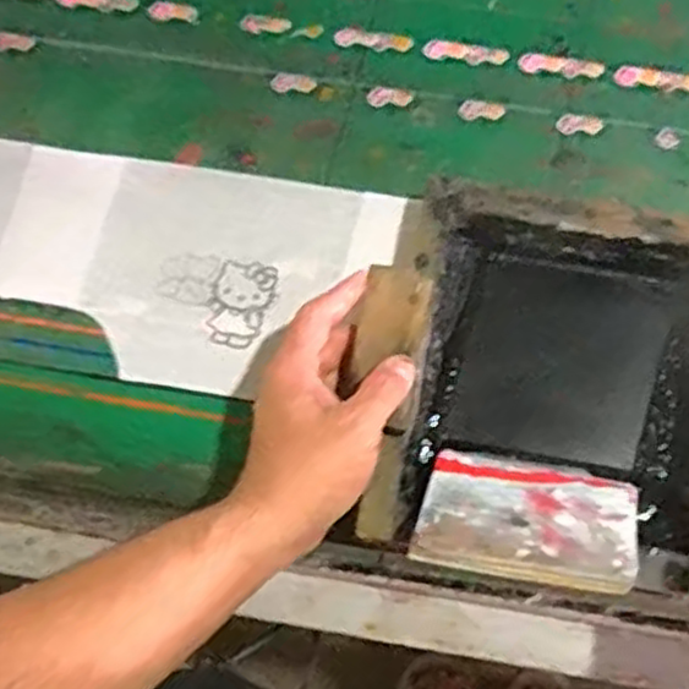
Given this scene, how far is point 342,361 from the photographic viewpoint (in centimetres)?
55.3

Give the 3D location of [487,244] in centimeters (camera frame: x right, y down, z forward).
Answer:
(10.4, -7.1, 59.4)

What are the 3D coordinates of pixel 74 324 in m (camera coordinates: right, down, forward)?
(-0.185, -0.013, 0.646)

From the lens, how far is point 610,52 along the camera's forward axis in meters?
0.654

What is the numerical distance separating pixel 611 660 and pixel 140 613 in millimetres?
282

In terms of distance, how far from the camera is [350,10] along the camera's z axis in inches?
27.72

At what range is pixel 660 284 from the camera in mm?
564

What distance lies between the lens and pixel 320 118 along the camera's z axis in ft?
2.218

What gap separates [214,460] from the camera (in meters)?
0.595

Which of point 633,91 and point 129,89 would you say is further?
point 129,89

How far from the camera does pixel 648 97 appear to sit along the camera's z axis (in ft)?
2.095

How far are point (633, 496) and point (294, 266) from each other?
291 millimetres

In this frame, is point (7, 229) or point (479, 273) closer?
point (479, 273)

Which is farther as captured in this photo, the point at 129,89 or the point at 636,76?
the point at 129,89

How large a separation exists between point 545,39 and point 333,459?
40.2 centimetres

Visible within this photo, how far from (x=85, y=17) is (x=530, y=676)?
3.638 feet

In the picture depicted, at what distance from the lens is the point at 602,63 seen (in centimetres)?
65.4

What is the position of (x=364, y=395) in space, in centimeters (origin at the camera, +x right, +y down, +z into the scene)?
(1.4, 2.9, 49.0)

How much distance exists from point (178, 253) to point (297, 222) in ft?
0.295

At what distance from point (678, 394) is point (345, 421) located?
23.5 centimetres

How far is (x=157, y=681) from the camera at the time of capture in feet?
1.530
